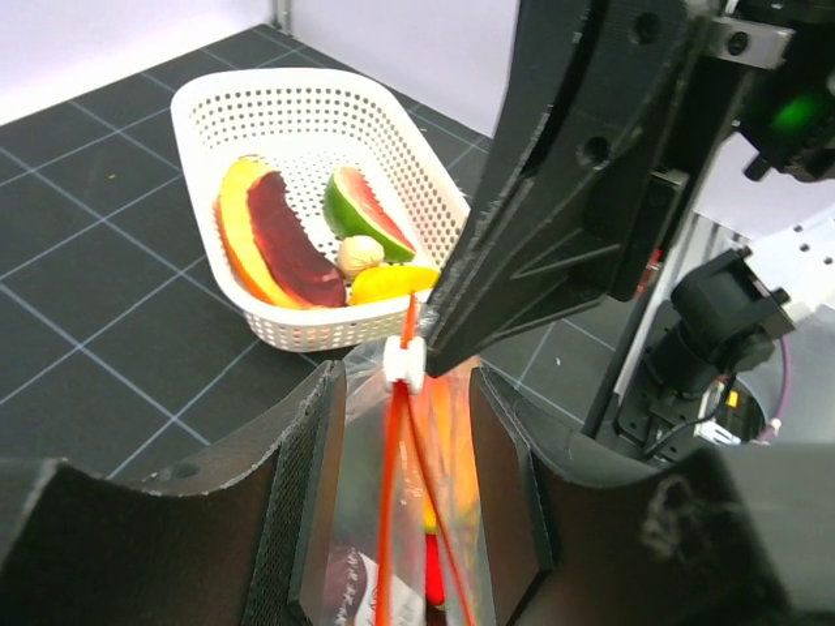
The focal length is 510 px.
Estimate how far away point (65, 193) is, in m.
0.521
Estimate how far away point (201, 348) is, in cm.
44.4
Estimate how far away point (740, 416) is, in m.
0.513
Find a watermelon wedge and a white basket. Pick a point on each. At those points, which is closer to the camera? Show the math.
Watermelon wedge: pixel (355, 211), depth ≈ 51.9 cm
White basket: pixel (311, 120), depth ≈ 62.4 cm
Comparison: 51.9 < 62.4
Closer to the camera: watermelon wedge
